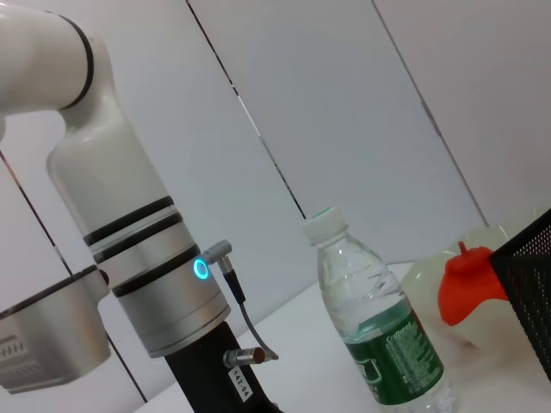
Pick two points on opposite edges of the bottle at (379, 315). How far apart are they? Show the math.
Real size ~ 5.8 cm
Edges: (341, 337), (408, 300)
Size in the image = sqrt((408 - 341)**2 + (337 - 300)**2) = 77 px
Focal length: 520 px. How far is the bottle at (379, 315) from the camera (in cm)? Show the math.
Distance from the camera = focal length * real size / size in the image = 520 * 5.8 / 77 = 39.2 cm
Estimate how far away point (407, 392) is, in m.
0.381
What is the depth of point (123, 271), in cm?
33.1
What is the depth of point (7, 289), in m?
0.785
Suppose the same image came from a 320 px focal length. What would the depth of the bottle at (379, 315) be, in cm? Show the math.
Distance from the camera = focal length * real size / size in the image = 320 * 5.8 / 77 = 24.1 cm
